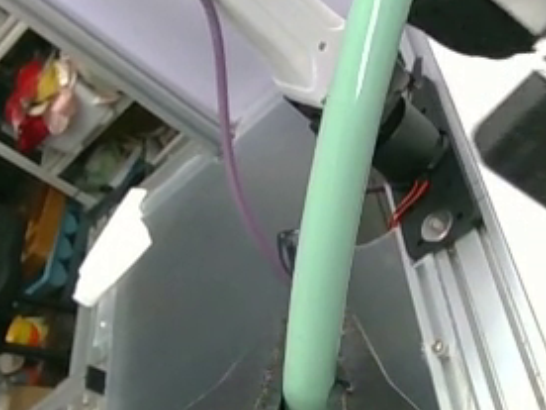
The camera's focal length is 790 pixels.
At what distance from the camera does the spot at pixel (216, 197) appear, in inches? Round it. I'd estimate 37 in.
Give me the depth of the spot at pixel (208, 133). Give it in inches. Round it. The spot at pixel (208, 133) sits about 38 in away.
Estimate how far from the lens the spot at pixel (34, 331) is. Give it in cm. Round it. Roughly 236 cm.
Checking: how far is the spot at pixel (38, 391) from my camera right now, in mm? Around 2208 mm.
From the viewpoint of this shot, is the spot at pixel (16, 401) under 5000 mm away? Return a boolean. true
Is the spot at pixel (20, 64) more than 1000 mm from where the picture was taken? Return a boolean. true
